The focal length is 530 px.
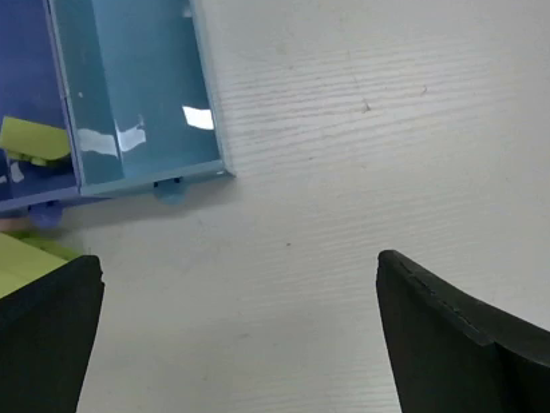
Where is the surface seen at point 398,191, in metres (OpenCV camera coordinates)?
(0.077, -0.009, 0.335)

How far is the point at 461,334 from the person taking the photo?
0.09 meters

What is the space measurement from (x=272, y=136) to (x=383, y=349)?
15.1cm

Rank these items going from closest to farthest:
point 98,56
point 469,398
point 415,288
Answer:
point 469,398
point 415,288
point 98,56

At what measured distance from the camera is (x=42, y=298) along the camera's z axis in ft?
0.35

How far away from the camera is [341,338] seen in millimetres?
334

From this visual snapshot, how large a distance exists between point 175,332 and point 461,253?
0.610ft

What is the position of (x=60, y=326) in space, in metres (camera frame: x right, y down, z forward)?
(-0.048, 0.027, 0.117)

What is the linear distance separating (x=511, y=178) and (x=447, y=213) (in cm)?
4.6

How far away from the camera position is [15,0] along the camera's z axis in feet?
1.09

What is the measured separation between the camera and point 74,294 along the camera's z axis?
0.414ft

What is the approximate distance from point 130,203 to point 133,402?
0.416 ft

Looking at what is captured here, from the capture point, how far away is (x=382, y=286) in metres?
0.14

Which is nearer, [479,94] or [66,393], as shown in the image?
[66,393]

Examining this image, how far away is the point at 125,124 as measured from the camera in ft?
1.09

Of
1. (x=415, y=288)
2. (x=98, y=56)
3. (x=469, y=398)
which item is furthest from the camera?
(x=98, y=56)

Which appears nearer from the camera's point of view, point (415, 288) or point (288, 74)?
point (415, 288)

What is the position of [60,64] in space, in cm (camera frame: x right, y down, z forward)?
(-10.9, -7.3, 26.4)

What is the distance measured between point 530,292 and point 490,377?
287mm

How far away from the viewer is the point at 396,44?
1.103 feet

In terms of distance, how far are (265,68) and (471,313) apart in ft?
0.87

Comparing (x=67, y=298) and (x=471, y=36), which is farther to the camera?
(x=471, y=36)

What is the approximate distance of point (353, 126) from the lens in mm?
335
